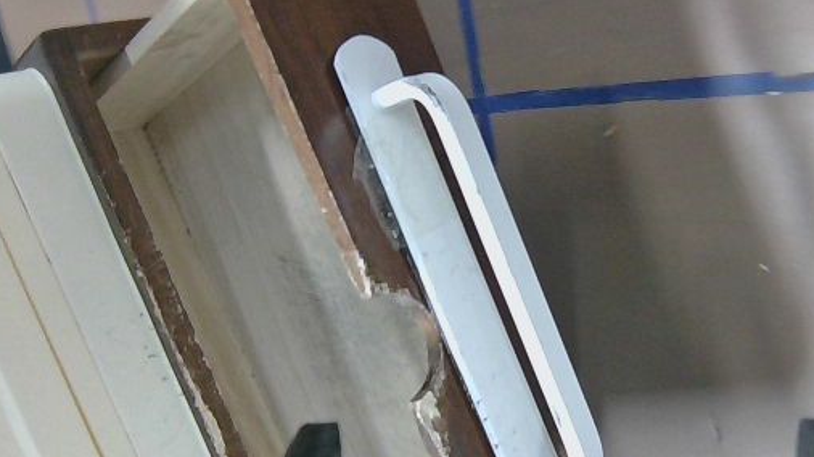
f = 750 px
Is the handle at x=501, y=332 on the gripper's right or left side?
left
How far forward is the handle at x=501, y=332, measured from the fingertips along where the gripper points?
109 mm
